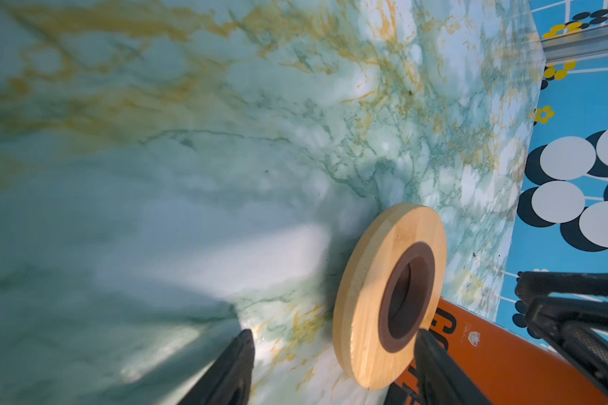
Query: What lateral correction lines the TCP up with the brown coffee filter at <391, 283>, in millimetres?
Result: right: 31
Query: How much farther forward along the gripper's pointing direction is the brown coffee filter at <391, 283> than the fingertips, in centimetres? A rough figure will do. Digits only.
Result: 3
